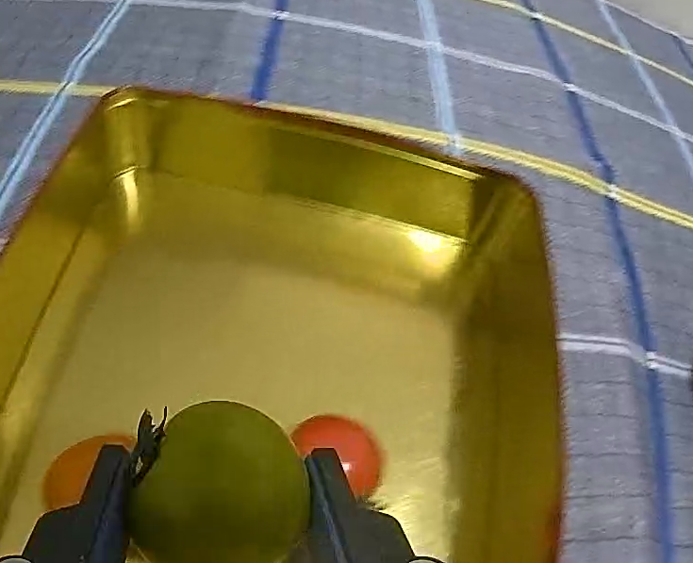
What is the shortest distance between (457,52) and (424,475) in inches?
11.25

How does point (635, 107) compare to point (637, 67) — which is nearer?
point (635, 107)

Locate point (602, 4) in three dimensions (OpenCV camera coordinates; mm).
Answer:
(286, -287, 523)

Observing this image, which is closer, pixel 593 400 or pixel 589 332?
pixel 593 400

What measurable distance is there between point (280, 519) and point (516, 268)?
15.6cm

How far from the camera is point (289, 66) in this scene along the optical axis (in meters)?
0.318

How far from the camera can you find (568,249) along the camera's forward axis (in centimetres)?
28.0

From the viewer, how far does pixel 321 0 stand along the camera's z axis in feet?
1.232

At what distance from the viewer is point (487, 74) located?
362mm

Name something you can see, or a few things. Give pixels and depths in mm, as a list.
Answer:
- gold tin [535, 333]: 197 mm
- green tomato [217, 488]: 93 mm

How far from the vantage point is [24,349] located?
17.7 centimetres

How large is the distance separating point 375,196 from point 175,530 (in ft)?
0.572

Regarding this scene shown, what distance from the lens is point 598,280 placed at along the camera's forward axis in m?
0.273

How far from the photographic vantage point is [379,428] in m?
0.203

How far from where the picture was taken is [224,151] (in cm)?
22.9

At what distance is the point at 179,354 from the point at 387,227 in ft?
0.350

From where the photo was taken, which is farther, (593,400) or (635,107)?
(635,107)

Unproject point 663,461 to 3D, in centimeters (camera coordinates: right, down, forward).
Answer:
(14.5, 7.5, 22.2)
